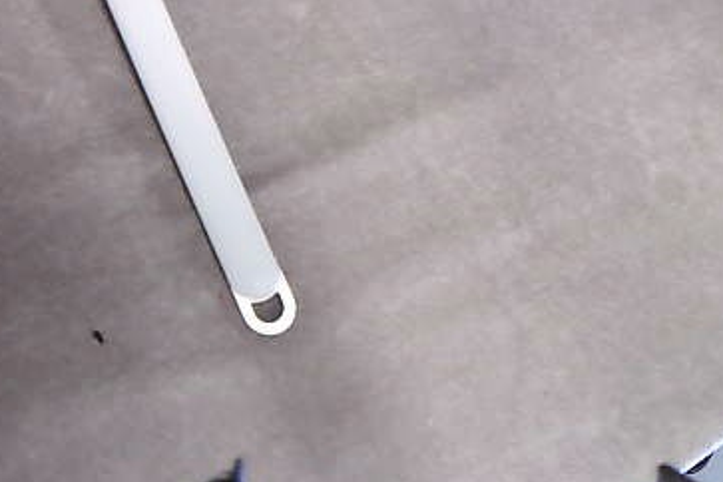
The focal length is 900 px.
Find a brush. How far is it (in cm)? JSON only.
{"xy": [176, 84], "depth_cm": 32.4}
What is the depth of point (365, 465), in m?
0.32
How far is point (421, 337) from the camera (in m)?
0.34
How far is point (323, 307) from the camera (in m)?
0.34
